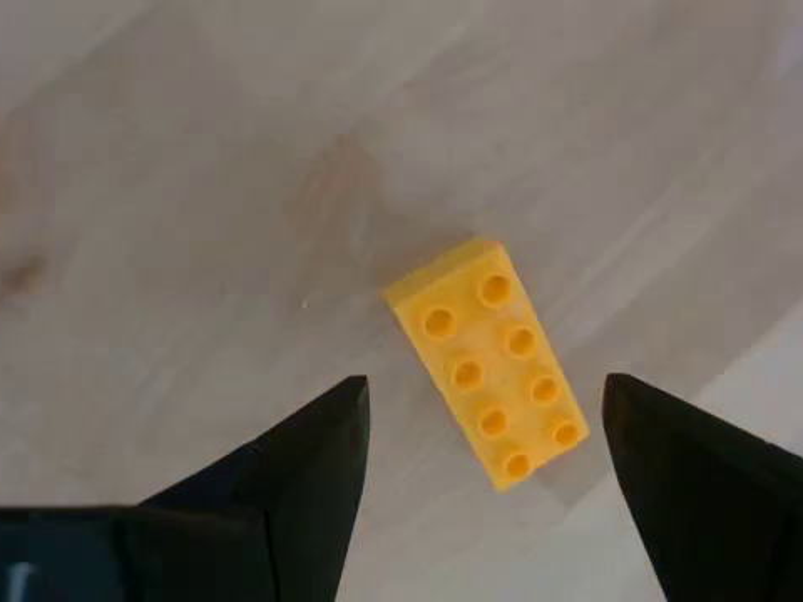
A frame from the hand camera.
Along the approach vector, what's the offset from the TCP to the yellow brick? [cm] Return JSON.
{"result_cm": 2.7}
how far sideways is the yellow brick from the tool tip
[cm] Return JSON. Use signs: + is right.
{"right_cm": 0.5}
